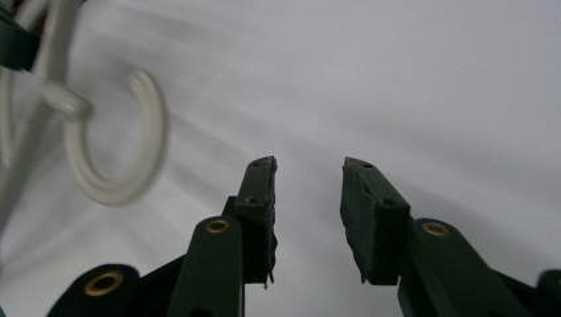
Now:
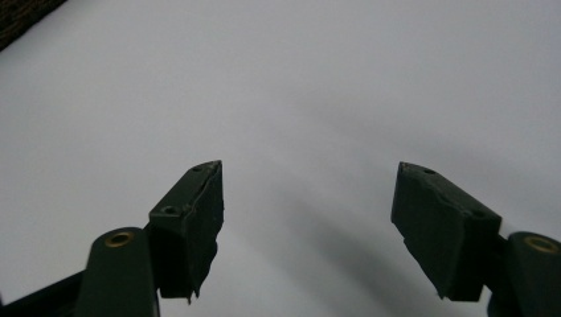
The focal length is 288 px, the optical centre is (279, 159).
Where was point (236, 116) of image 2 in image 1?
[210, 119]
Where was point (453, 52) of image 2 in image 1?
[402, 42]
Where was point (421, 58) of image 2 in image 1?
[374, 50]
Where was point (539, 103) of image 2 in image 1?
[478, 82]
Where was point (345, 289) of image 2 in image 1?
[308, 266]
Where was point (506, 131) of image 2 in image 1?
[449, 110]
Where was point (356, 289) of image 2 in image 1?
[318, 265]
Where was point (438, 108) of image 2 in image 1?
[389, 95]
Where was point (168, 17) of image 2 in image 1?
[148, 33]
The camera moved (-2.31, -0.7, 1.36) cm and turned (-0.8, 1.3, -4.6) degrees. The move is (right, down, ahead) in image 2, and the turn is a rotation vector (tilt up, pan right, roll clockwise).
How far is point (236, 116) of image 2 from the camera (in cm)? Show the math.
Same point in image 1: (210, 119)
Lens distortion: small
Without the rotation = (210, 119) rotated by (0.8, -1.3, 4.6) degrees = (207, 109)
Parallax in x = 207 - 236 = -29 px
Pixels from centre = 207 - 279 = -72 px
Depth = (focal length * move right - pixels from centre * move ahead) / parallax = (288 * (-2.31) - (-72) * 1.36) / (-29) = (-665.28 - (-97.92)) / (-29) = -567.36 / (-29) = 19.6 cm
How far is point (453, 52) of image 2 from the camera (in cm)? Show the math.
Same point in image 1: (402, 42)
Lens distortion: small
Without the rotation = (402, 42) rotated by (0.8, -1.3, 4.6) degrees = (404, 48)
Parallax in x = 404 - 453 = -49 px
Pixels from centre = 404 - 279 = 125 px
Depth = (focal length * move right - pixels from centre * move ahead) / parallax = (288 * (-2.31) - 125 * 1.36) / (-49) = (-665.28 - 170) / (-49) = -835.28 / (-49) = 17.0 cm
